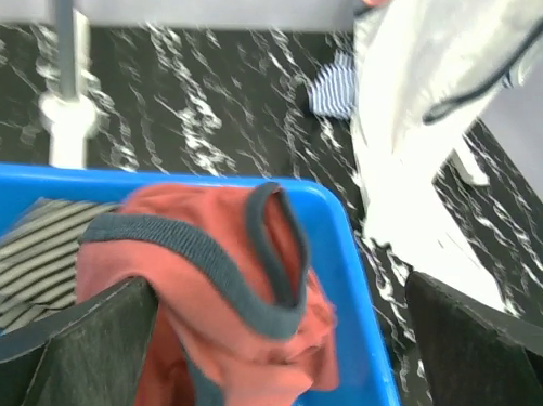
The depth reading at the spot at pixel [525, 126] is 80 centimeters.
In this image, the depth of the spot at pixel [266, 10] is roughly 75 centimeters.
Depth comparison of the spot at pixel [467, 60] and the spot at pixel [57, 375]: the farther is the spot at pixel [467, 60].
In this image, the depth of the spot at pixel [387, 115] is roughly 66 centimeters.
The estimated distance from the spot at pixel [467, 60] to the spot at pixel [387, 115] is 15 centimeters.
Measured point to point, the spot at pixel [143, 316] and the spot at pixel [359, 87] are 64 centimeters apart.
